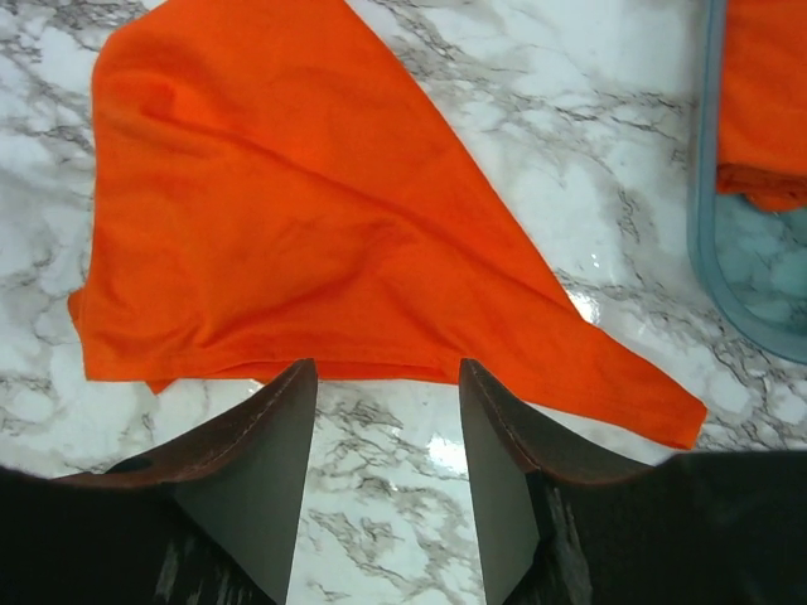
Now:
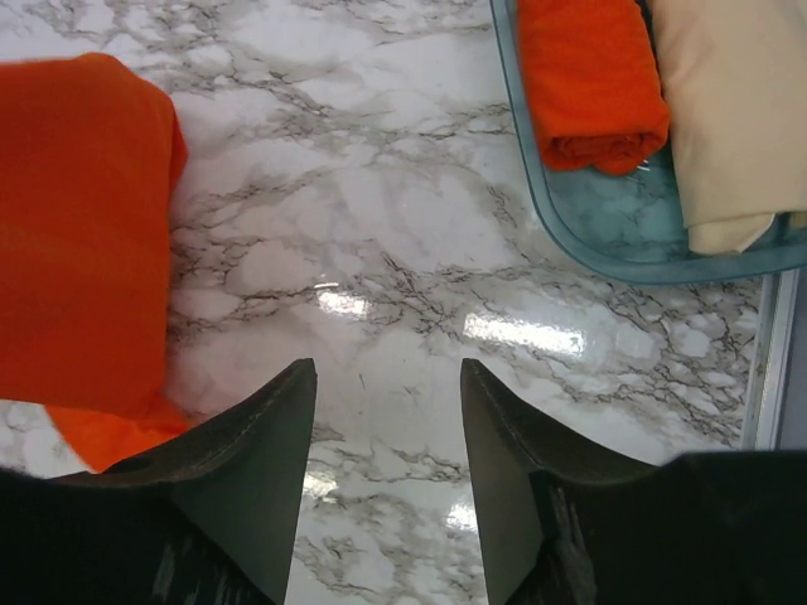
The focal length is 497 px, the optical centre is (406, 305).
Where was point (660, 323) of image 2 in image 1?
[762, 380]
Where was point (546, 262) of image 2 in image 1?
[660, 289]
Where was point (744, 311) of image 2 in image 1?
out of view
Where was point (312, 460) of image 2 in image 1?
[364, 441]
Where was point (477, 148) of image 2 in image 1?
[618, 141]
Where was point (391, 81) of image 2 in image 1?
[537, 34]
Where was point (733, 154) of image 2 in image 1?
out of view
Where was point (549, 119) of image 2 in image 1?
[729, 138]
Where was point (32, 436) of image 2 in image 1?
[61, 351]
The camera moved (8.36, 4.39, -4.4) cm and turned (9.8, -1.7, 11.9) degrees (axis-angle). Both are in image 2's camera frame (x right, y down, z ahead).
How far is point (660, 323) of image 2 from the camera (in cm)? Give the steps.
Same point in image 1: (762, 380)
Lens distortion: small
Without the rotation = (762, 380) rotated by (-9.8, 1.7, -11.9) degrees = (813, 390)
Disparity in x = 813 - 660 = 153 px
Pixels from centre = 813 - 406 = 407 px
Depth = (focal length · move right - pixels from centre · move ahead) / disparity = (497 · 8.36 - 407 · (-4.4)) / 153 = (4154.92 - (-1790.8)) / 153 = 5945.72 / 153 = 38.9 cm
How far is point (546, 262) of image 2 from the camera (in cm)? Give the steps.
Same point in image 1: (660, 289)
Lens distortion: small
Without the rotation = (660, 289) rotated by (-9.8, 1.7, -11.9) degrees = (679, 319)
Disparity in x = 679 - 546 = 133 px
Pixels from centre = 679 - 406 = 273 px
Depth = (focal length · move right - pixels from centre · move ahead) / disparity = (497 · 8.36 - 273 · (-4.4)) / 133 = (4154.92 - (-1201.2)) / 133 = 5356.12 / 133 = 40.3 cm
